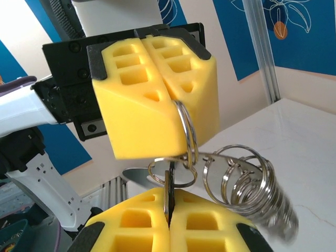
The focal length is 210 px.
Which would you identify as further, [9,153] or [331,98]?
[331,98]

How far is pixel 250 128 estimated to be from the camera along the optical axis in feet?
2.432

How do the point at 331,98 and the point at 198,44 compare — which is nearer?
the point at 198,44

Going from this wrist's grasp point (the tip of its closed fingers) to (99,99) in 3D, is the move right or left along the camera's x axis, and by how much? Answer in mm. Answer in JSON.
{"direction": "left", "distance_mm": 26}

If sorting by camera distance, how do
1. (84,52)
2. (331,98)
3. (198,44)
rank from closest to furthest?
(198,44)
(84,52)
(331,98)

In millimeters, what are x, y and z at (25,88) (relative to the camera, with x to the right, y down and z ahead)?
(-182, -48, 263)

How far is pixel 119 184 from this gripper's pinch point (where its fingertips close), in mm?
759

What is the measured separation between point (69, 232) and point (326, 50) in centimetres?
79.9

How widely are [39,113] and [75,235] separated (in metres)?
0.345

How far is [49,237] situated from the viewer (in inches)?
27.79

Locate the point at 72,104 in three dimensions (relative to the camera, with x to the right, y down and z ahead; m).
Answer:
(-0.059, -0.014, 0.128)

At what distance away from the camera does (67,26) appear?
18.5cm

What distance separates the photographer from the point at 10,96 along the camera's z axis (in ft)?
0.910

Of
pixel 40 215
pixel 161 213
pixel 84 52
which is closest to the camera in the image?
pixel 161 213

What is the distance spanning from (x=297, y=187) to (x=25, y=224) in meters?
0.854

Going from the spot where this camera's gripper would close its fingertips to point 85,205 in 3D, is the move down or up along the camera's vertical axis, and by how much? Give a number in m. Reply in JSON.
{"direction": "down", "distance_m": 0.161}

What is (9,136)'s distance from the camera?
0.366 metres

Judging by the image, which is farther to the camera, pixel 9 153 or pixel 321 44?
pixel 321 44

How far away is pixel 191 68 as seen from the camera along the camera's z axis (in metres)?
0.087

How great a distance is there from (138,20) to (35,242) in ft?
2.865

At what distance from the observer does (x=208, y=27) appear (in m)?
0.711

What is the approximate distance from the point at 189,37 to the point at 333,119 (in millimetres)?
699

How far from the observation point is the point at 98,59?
88 mm

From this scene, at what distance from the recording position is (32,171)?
0.396 meters

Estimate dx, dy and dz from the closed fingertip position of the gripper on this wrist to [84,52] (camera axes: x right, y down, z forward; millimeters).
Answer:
(-48, -76, 23)

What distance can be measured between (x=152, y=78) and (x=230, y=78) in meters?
0.784

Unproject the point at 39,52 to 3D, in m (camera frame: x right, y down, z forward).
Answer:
(-0.388, -0.224, 0.625)
